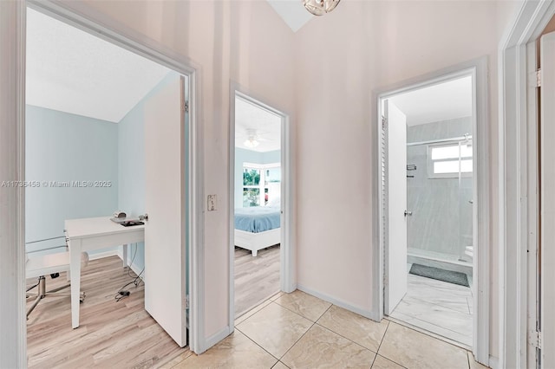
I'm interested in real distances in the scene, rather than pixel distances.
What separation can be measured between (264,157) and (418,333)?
609 centimetres

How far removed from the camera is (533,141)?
111 centimetres

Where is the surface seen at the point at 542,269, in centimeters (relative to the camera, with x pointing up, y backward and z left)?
(-43, -104, -133)

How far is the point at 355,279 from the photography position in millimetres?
1937

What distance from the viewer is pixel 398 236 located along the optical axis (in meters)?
2.07

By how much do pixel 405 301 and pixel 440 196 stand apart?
7.21ft

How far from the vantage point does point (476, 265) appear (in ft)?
4.58

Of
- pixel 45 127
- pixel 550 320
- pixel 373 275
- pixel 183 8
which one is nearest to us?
pixel 550 320

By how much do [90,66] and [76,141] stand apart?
1.84 metres

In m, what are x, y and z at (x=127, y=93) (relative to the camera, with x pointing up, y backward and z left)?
(1.18, -2.69, 1.93)

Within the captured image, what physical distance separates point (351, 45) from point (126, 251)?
3.81 meters

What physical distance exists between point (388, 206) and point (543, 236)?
905 mm

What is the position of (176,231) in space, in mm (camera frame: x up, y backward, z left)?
(-346, -1523, 739)

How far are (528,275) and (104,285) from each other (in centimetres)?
376

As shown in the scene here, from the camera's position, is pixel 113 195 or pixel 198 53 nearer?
pixel 198 53

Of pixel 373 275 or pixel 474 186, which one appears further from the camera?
pixel 373 275

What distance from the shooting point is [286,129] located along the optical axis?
7.60 ft

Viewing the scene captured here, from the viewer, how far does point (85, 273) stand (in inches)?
111

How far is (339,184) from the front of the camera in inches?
80.4

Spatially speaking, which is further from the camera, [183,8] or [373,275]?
[373,275]

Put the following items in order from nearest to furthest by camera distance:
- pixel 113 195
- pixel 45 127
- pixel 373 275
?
pixel 373 275 < pixel 45 127 < pixel 113 195

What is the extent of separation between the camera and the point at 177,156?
150 centimetres

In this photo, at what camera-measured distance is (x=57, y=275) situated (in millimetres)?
2484
